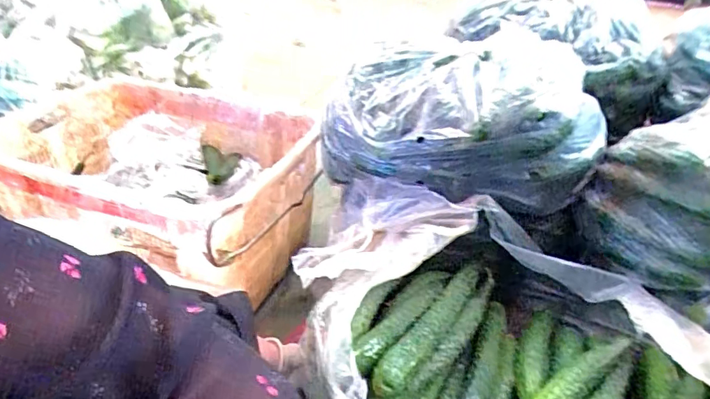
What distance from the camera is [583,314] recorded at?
2.589ft

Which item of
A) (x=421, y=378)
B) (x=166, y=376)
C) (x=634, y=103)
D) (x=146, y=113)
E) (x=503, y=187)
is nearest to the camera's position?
(x=166, y=376)

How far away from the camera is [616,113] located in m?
1.01

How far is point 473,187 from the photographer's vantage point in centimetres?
77.9

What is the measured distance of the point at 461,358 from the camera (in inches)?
25.48

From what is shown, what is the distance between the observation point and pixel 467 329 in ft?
2.15

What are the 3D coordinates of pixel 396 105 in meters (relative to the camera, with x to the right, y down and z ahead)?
(0.069, -0.155, 0.768)

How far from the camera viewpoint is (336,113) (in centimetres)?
81.9

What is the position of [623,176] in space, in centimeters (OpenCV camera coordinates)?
(44.8, -3.9, 77.9)

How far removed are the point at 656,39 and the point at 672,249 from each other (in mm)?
718

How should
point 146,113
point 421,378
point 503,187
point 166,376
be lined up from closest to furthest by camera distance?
point 166,376 → point 421,378 → point 503,187 → point 146,113

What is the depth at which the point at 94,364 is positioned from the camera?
21.7 centimetres

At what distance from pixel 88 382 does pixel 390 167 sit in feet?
2.00

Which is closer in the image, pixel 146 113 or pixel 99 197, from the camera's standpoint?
pixel 99 197

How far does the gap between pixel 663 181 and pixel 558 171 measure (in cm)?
14.6

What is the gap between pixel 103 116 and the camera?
4.036ft

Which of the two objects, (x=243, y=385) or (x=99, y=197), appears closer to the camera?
(x=243, y=385)

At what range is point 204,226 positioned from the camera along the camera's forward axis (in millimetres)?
780

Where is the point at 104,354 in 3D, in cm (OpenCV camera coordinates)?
(-11.9, 7.4, 22.2)

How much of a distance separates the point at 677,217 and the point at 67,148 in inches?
48.89

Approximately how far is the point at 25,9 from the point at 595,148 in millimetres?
1569

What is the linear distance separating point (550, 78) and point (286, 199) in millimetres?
528

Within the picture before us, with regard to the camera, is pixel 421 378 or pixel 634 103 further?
pixel 634 103
